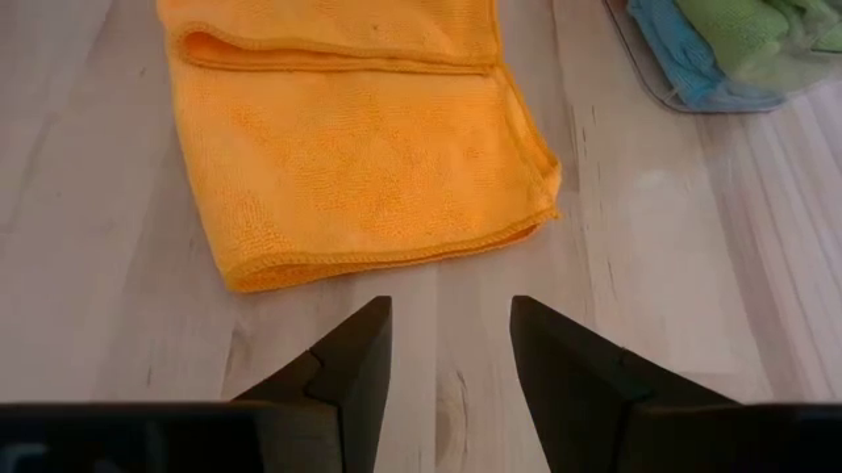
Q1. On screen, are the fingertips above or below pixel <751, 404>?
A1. In the frame, the fingertips are above pixel <751, 404>.

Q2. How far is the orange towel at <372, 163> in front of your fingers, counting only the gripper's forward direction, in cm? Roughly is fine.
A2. The orange towel at <372, 163>: 13 centimetres.

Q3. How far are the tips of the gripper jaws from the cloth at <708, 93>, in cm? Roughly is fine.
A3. About 31 centimetres straight-line.

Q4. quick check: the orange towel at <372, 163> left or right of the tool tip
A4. I'd say left.

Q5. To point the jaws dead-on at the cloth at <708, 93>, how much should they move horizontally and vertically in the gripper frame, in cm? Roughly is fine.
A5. Go 20 centimetres to the right and 5 centimetres up.

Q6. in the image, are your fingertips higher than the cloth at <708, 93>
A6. No.

